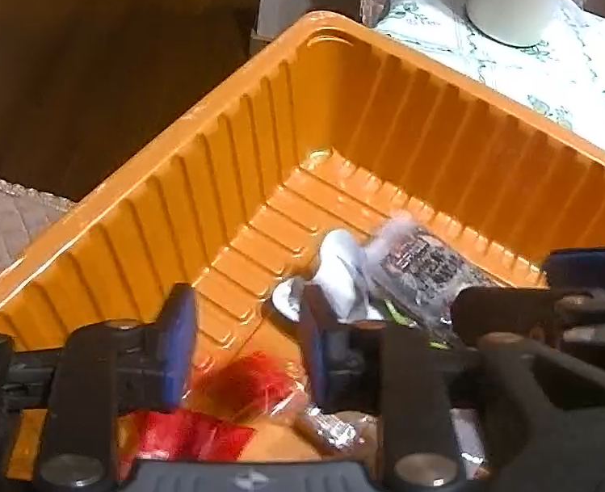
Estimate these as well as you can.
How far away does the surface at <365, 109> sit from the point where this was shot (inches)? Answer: 11.7 in
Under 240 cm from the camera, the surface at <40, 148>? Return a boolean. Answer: true
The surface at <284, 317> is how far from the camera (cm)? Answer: 25.5 cm
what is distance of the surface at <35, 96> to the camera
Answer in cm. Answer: 131.8 cm
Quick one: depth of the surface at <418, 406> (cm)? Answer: 8.1 cm
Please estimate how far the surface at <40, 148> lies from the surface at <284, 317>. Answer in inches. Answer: 45.5 in
